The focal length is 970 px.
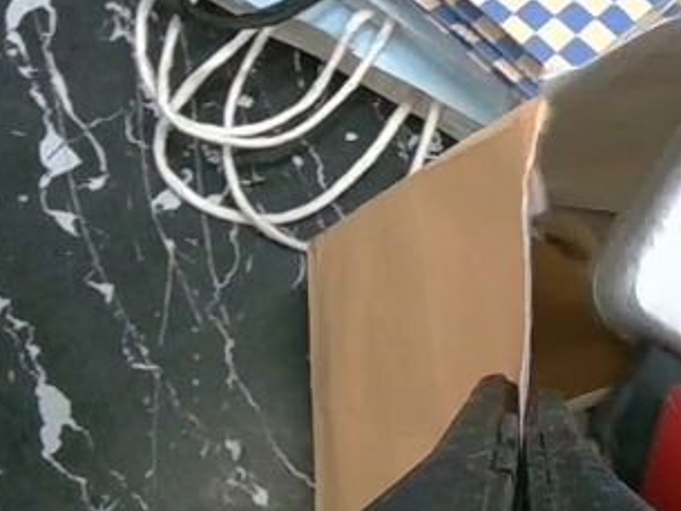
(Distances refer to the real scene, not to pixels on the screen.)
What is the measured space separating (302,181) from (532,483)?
33.5 centimetres

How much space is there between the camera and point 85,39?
0.45 m

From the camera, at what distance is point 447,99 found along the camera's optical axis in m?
0.42

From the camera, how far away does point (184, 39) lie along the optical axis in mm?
454

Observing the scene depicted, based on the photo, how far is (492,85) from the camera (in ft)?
1.33

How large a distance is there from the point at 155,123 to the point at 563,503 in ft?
1.22

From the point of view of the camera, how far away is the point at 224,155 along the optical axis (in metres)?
0.42

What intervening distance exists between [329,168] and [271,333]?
7.9cm

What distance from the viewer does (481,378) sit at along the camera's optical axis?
14.6 centimetres

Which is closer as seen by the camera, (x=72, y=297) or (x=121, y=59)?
(x=72, y=297)

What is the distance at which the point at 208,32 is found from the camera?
1.492ft

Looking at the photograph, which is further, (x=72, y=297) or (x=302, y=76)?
(x=302, y=76)

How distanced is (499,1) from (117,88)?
17.1cm

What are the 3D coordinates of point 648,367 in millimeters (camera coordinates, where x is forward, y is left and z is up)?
(119, -39, -14)

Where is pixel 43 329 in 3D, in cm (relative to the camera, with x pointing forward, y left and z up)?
(40.9, 11.3, -2.9)

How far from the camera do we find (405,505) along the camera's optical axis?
95mm

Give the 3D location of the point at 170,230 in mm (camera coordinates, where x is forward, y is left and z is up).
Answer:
(426, 68, 10)

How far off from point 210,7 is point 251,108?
0.167 feet

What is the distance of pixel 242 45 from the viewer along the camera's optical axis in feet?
1.46

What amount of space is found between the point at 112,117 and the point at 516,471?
0.36m
